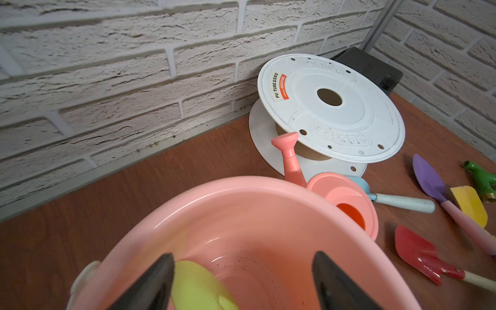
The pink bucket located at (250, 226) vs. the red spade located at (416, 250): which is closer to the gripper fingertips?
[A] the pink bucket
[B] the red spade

[A]

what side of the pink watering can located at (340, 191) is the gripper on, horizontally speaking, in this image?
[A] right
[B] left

[B]

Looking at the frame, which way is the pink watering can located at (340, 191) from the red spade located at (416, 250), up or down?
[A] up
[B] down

[A]

